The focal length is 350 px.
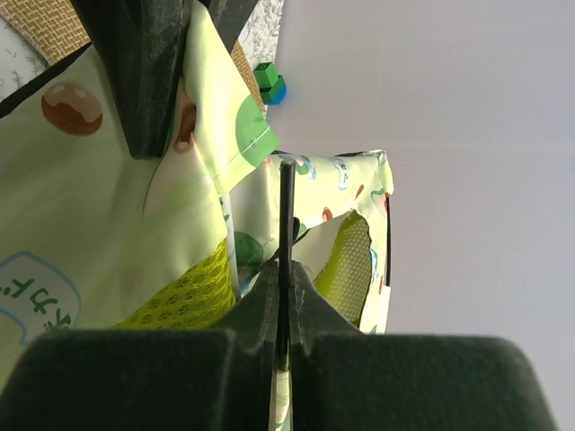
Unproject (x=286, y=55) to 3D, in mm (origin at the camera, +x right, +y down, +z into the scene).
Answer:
(-4, -358, 765)

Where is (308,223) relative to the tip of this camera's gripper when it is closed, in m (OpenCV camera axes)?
(0.013, -0.017, 0.045)

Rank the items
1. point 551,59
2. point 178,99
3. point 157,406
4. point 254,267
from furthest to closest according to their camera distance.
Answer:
point 551,59 → point 254,267 → point 178,99 → point 157,406

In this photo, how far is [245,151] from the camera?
8.6cm

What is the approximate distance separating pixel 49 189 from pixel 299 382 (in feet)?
0.320

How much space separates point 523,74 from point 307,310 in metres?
0.645

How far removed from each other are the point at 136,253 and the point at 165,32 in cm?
5.4

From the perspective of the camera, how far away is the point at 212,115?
79 mm

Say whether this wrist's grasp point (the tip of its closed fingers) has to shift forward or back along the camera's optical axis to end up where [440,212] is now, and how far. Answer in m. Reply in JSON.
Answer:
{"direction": "forward", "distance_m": 0.455}

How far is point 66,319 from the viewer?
110 millimetres

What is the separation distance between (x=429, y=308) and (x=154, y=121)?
2.013 ft

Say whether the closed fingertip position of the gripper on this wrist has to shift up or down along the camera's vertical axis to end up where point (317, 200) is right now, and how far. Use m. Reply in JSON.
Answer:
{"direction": "up", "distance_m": 0.030}

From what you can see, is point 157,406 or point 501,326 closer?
point 157,406

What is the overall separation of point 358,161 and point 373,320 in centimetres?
14.2

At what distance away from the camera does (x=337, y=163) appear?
8.96 inches

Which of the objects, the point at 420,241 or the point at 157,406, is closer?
the point at 157,406

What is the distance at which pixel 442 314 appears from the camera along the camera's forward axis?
1.954 ft

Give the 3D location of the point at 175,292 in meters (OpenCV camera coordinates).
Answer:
(-0.029, 0.019, 0.091)

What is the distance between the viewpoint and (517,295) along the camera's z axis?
54.5cm

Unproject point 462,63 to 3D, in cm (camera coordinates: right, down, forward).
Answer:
(29.8, -26.7, 59.7)

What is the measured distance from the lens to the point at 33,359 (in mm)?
32

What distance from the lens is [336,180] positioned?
22.2 cm

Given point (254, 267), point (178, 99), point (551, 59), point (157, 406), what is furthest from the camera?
point (551, 59)

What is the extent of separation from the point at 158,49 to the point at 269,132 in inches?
1.19

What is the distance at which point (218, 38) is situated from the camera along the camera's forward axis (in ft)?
0.258

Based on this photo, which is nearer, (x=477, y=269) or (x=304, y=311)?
(x=304, y=311)

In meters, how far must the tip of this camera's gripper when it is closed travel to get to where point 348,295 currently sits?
0.171
